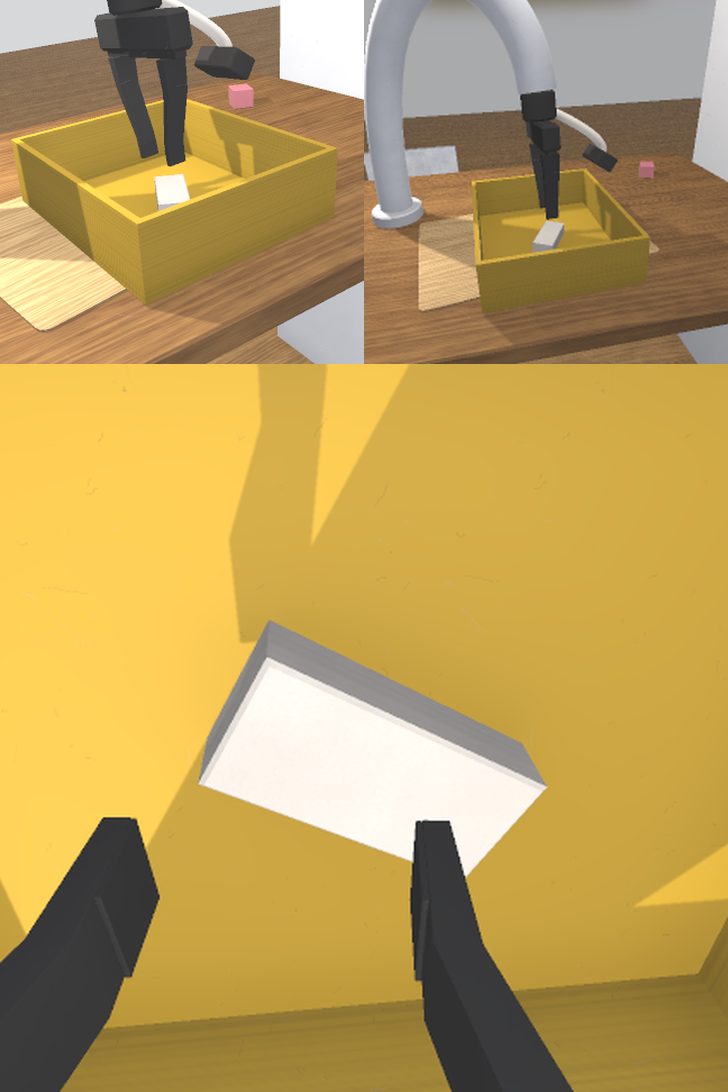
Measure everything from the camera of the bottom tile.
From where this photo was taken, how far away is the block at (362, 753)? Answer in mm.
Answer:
Estimated at 121 millimeters.
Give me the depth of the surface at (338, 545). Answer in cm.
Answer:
11.8 centimeters, roughly.
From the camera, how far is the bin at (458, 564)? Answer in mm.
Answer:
About 123 millimeters from the camera.
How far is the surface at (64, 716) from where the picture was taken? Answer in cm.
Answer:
Roughly 13.1 centimeters.
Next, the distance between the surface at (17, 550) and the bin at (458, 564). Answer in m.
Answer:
The distance is about 0.083 meters.
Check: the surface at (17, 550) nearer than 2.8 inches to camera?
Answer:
No
